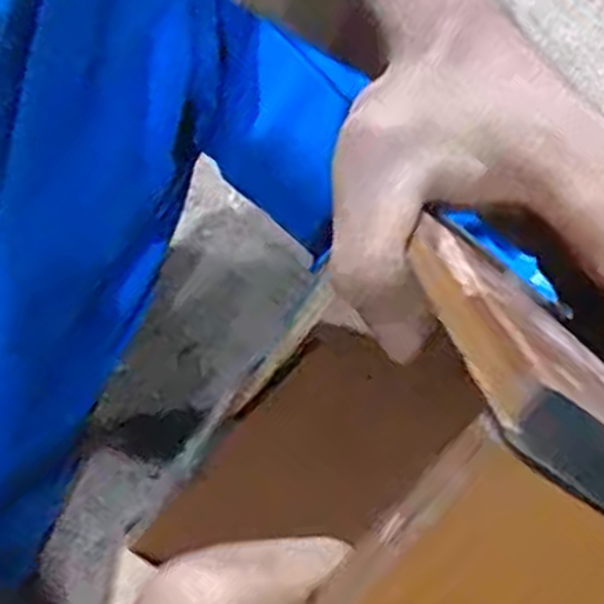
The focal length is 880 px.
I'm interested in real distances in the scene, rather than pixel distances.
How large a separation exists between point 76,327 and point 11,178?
7.5 centimetres

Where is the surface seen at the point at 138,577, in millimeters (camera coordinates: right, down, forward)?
(-57, 97, 306)

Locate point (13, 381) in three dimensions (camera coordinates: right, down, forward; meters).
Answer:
(-0.136, 0.041, 0.442)

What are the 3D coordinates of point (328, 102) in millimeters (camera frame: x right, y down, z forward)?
(16, -100, 491)

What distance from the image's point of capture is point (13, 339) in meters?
0.44

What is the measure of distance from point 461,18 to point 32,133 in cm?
25.0

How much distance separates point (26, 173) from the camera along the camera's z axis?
452 mm

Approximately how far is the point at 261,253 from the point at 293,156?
16.4 centimetres

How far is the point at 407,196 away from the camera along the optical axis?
8.68 inches

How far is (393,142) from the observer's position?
22.6cm

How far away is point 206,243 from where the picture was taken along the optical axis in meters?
0.67

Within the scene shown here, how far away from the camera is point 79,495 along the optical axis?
0.56m

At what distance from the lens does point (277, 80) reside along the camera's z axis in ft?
1.63

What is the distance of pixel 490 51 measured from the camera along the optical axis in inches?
10.11

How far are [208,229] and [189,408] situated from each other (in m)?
0.14

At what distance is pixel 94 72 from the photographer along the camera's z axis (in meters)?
0.46

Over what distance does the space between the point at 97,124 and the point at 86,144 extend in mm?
11
